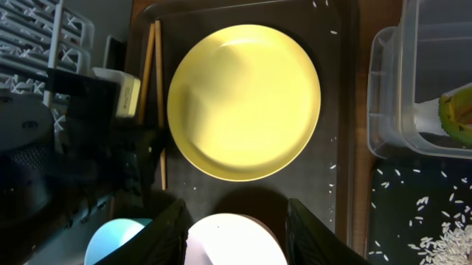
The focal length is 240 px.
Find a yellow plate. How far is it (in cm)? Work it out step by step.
Position in the image: (245, 100)
Edges: (244, 25), (244, 180)
Size in pixels = 180 - 25 = 155 px
Actual size ≈ 18.8 cm
Distance from the camera = focal length * actual size / size in pixels = 240 * 18.8 / 155 = 29.1 cm
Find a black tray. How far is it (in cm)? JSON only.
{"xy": [320, 26], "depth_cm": 27.7}
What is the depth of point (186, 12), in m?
0.333
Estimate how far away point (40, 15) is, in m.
0.392
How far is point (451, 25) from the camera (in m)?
0.239
